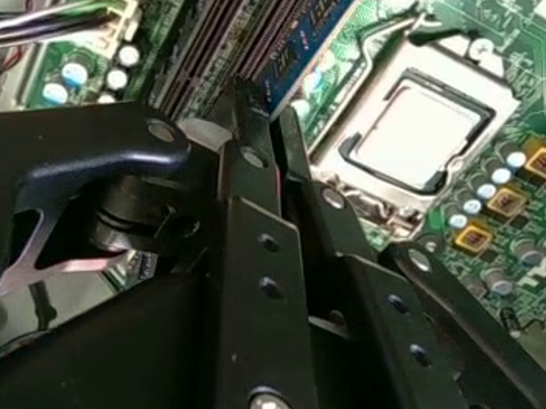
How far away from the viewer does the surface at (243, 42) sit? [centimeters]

Estimated at 18.3 centimeters.

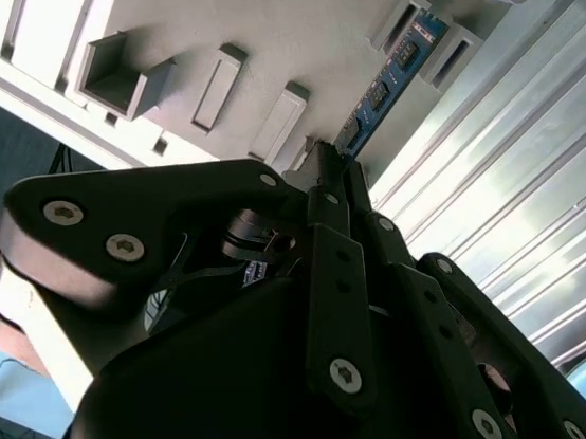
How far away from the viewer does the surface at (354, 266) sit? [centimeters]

Estimated at 9.7 centimeters.

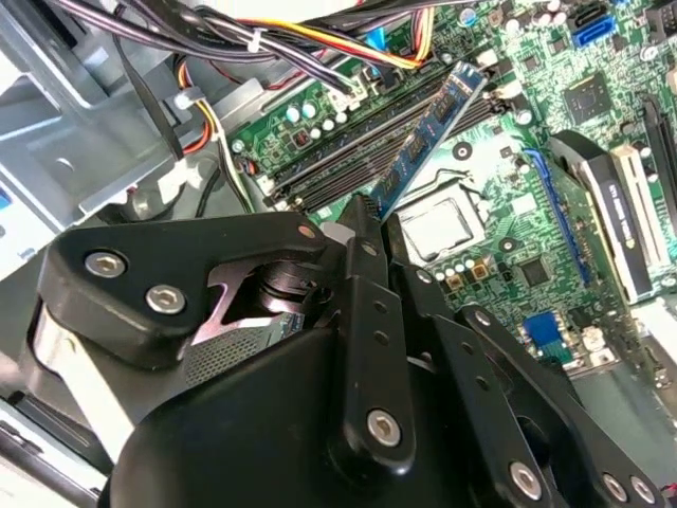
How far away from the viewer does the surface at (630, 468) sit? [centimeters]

Estimated at 8.7 centimeters.

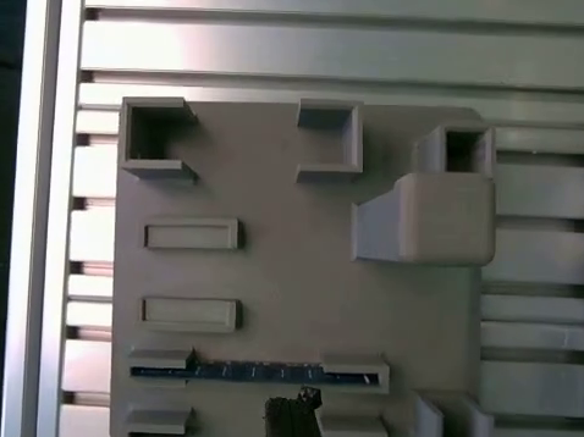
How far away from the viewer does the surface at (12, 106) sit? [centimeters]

Estimated at 109.4 centimeters.

